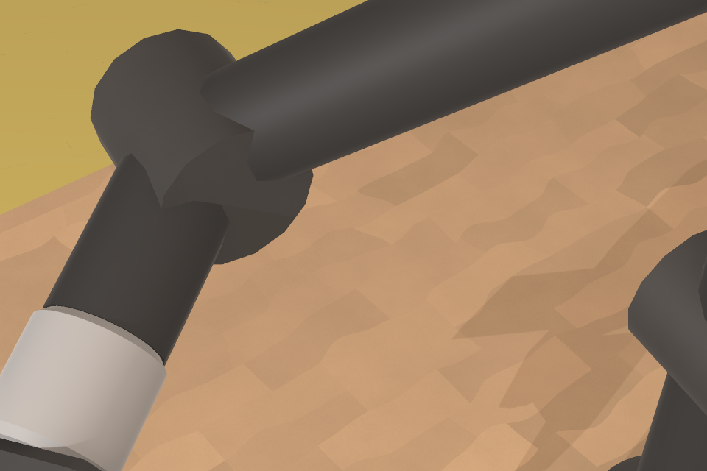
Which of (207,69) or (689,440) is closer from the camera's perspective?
(207,69)

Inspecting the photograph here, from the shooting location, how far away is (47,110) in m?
1.917

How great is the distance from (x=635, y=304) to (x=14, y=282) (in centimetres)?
32.0

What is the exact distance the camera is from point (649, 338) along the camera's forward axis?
1.461 ft

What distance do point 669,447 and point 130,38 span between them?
5.539 ft

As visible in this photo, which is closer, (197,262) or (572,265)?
(197,262)

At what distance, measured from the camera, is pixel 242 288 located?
2.106 ft

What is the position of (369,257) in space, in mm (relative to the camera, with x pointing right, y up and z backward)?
(8, -11, -660)

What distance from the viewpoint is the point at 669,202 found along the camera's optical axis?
2.291 ft

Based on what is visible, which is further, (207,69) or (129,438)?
(207,69)

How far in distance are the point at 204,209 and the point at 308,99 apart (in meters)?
0.049

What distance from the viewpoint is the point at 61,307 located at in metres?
0.389

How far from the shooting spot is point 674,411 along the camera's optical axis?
0.456 metres

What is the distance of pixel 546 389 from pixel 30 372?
29.0 centimetres

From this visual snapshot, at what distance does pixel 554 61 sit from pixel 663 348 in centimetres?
12.3

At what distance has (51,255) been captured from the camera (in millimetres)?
653

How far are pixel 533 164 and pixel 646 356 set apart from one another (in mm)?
140

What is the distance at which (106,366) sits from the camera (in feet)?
1.241

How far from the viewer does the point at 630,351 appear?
622 mm

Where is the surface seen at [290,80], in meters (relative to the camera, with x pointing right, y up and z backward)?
(-0.018, 0.045, -0.388)

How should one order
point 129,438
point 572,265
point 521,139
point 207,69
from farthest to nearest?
1. point 521,139
2. point 572,265
3. point 207,69
4. point 129,438

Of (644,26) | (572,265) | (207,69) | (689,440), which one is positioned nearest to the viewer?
(644,26)

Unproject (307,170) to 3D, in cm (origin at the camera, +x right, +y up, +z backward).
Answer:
(-1.4, 2.0, -41.1)
